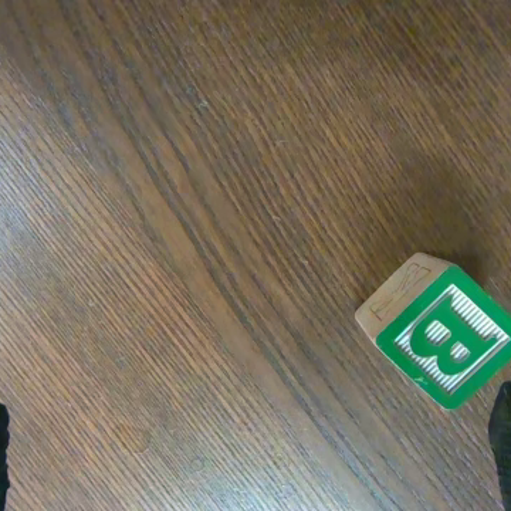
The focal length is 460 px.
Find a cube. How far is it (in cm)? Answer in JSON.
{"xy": [435, 324], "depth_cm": 12.2}
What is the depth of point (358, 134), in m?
0.147
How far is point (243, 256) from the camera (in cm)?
15.4
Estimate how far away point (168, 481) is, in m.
0.166
